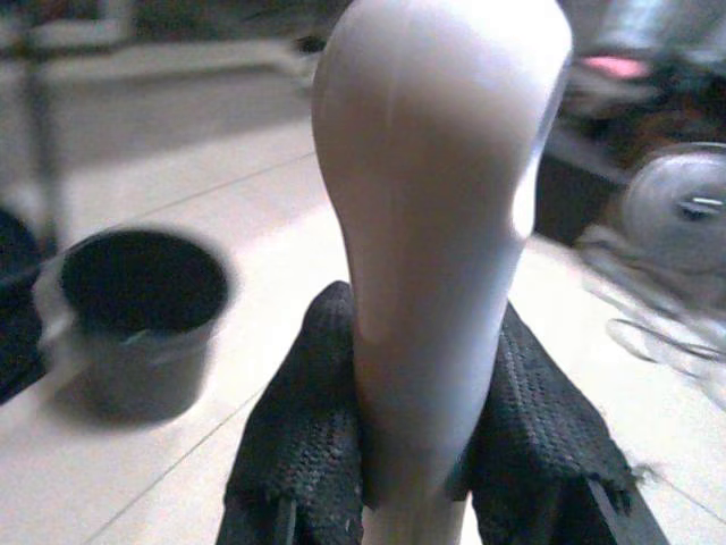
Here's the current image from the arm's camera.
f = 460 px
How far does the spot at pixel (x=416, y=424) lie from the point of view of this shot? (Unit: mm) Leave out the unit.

61

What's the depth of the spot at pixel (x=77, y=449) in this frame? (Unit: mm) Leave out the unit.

659

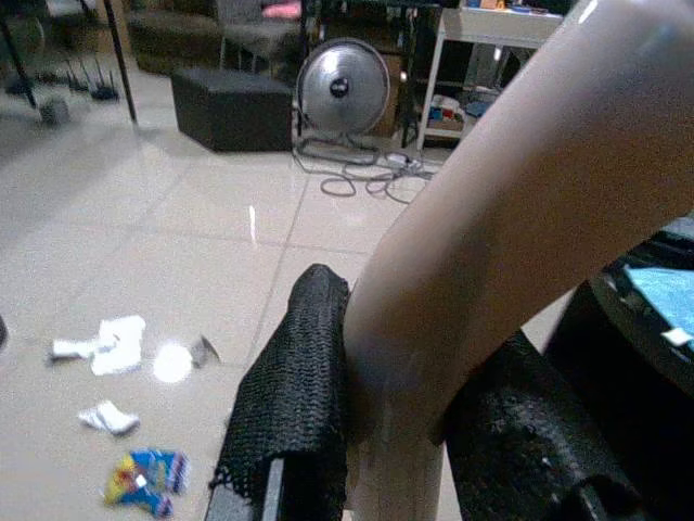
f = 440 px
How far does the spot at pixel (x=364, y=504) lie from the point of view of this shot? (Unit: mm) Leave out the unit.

89

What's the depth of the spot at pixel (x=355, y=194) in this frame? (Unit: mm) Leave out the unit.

1739

